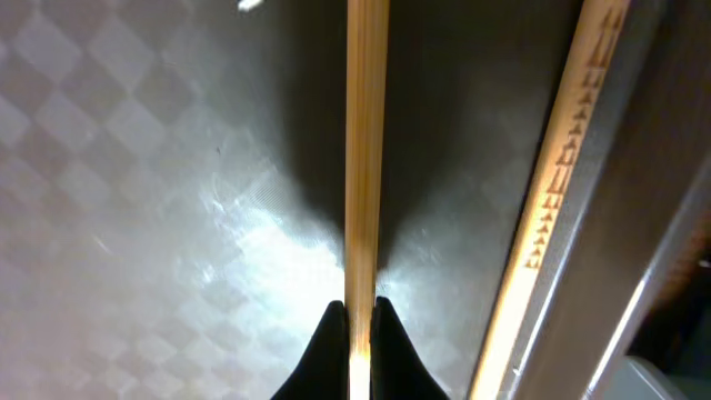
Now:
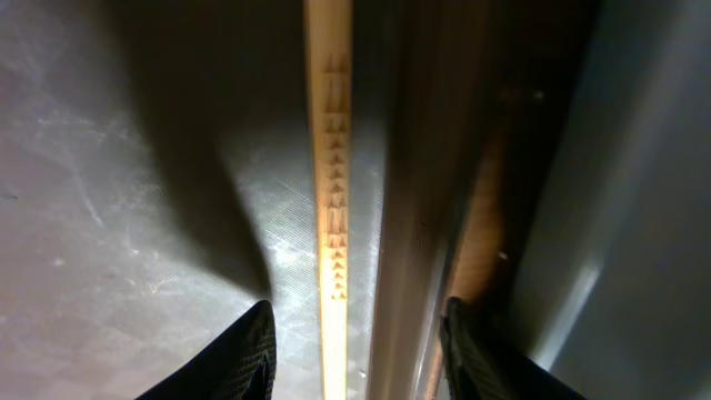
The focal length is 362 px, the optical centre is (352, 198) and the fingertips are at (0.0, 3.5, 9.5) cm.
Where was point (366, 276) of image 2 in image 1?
[563, 247]
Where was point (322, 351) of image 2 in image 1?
[488, 337]
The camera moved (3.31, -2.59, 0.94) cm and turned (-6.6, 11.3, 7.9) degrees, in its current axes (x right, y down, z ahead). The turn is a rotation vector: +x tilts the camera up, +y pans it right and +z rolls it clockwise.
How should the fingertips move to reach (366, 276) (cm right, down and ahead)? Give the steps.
Same point in image 1: (563, 247)
Lens distortion: small
Corrected for the turn = (563, 247) rotated by (6.6, -11.3, -7.9) degrees = (477, 181)
Disparity in x = 477 - 366 = 111 px
Pixels from centre = 477 - 352 = 125 px
Depth = (focal length * move right - pixels from centre * move ahead) / disparity = (362 * 3.31 - 125 * 0.94) / 111 = (1198.22 - 117.5) / 111 = 1080.72 / 111 = 9.7 cm
Right of the camera = (x - centre x) * depth / focal length = (366 - 352) * 9.7 / 362 = 0.4 cm
Down from the camera = (y - centre y) * depth / focal length = (276 - 198) * 9.7 / 362 = 2.1 cm
Offset = (right, down, depth) - fingertips = (0.4, 2.1, 9.7) - (0.0, 3.5, 9.5) = (0.4, -1.4, 0.2) cm
Is that point where the fingertips would close? maybe
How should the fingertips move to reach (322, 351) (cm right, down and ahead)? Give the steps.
Same point in image 1: (488, 337)
Lens distortion: small
Corrected for the turn = (488, 337) rotated by (6.6, -11.3, -7.9) degrees = (422, 272)
Disparity in x = 422 - 322 = 100 px
Pixels from centre = 422 - 352 = 70 px
Depth = (focal length * move right - pixels from centre * move ahead) / disparity = (362 * 3.31 - 70 * 0.94) / 100 = (1198.22 - 65.8) / 100 = 1132.42 / 100 = 11.3 cm
Right of the camera = (x - centre x) * depth / focal length = (322 - 352) * 11.3 / 362 = -0.9 cm
Down from the camera = (y - centre y) * depth / focal length = (351 - 198) * 11.3 / 362 = 4.8 cm
Offset = (right, down, depth) - fingertips = (-0.9, 4.8, 11.3) - (0.0, 3.5, 9.5) = (-0.9, 1.3, 1.8) cm
Is that point where the fingertips would close? no
